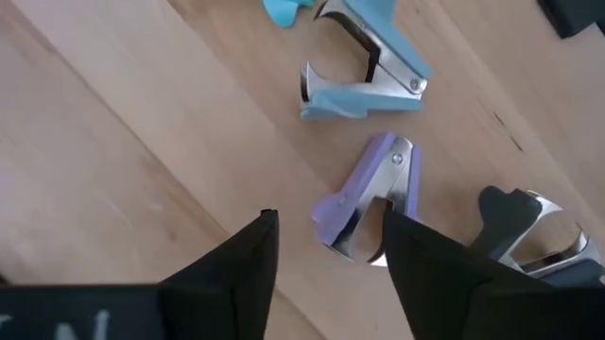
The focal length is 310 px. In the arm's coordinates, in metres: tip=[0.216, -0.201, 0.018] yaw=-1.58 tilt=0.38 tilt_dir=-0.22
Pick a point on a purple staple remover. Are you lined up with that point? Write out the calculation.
Purple staple remover: pixel (368, 193)
Where the gripper would land: (326, 220)
Error right in the image ≈ 0.017 m
Error up in the image ≈ 0.012 m
Image right, in the arm's axes = (cos(yaw), sin(yaw)) = (cos(-1.58), sin(-1.58)) = (-0.009, -1.000)
Image up, in the arm's axes = (-sin(yaw), cos(yaw)) = (1.000, -0.009)
Move = error right * image right + error up * image up = 0.017 * (-0.009, -1.000) + 0.012 * (1.000, -0.009) = (0.012, -0.017) m
New position = tip + move = (0.216, -0.201) + (0.012, -0.017) = (0.228, -0.218) m
Length of the move = sqrt(0.012^2 + (-0.017)^2) = 0.021 m
Lined up (within 0.02 m)? 0.021 >= 0.02, so no
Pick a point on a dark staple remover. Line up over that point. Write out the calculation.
Dark staple remover: pixel (509, 219)
Where the gripper would land: (326, 220)
Error right in the image ≈ 0.078 m
Error up in the image ≈ 0.001 m
Image right, in the arm's axes = (cos(yaw), sin(yaw)) = (cos(-1.58), sin(-1.58)) = (-0.009, -1.000)
Image up, in the arm's axes = (-sin(yaw), cos(yaw)) = (1.000, -0.009)
Move = error right * image right + error up * image up = 0.078 * (-0.009, -1.000) + 0.001 * (1.000, -0.009) = (0.000, -0.078) m
New position = tip + move = (0.216, -0.201) + (0.000, -0.078) = (0.216, -0.279) m
Length of the move = sqrt(0.000^2 + (-0.078)^2) = 0.078 m
Lined up before the move (within 0.02 m)? 0.078 >= 0.02, so no
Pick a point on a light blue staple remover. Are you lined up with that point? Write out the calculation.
Light blue staple remover: pixel (392, 86)
Where the gripper would land: (326, 220)
Error right in the image ≈ 0.026 m
Error up in the image ≈ 0.055 m
Image right, in the arm's axes = (cos(yaw), sin(yaw)) = (cos(-1.58), sin(-1.58)) = (-0.009, -1.000)
Image up, in the arm's axes = (-sin(yaw), cos(yaw)) = (1.000, -0.009)
Move = error right * image right + error up * image up = 0.026 * (-0.009, -1.000) + 0.055 * (1.000, -0.009) = (0.055, -0.026) m
New position = tip + move = (0.216, -0.201) + (0.055, -0.026) = (0.271, -0.227) m
Length of the move = sqrt(0.055^2 + (-0.026)^2) = 0.061 m
Lined up (within 0.02 m)? 0.061 >= 0.02, so no
